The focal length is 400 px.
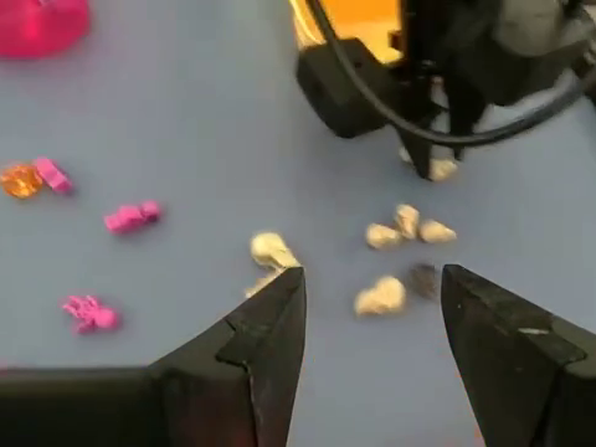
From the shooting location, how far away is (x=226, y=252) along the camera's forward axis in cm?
28.3

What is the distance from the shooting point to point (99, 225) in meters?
0.289

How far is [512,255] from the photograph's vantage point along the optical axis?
28.7 centimetres

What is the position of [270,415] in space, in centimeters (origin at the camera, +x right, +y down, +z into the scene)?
(-0.5, 3.3, 6.9)

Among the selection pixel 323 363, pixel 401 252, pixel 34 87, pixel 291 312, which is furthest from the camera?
pixel 34 87

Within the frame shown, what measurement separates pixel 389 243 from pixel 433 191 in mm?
61

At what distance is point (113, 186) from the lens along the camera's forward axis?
0.994ft

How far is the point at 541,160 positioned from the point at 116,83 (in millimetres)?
366

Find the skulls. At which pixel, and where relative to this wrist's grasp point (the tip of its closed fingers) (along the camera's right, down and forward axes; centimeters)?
(404, 230), offset (5.7, -1.3, 17.8)

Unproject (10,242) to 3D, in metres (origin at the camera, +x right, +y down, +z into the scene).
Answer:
(-0.189, 0.013, 0.282)

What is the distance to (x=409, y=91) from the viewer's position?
0.239 metres

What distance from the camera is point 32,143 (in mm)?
318

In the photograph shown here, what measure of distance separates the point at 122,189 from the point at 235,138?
9.1 cm

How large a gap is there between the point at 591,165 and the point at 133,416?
1.318 feet

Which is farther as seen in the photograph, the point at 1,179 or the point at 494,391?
the point at 1,179

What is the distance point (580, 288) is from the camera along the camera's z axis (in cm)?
27.7

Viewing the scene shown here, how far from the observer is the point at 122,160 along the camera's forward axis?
314 mm

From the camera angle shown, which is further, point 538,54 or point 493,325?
point 538,54
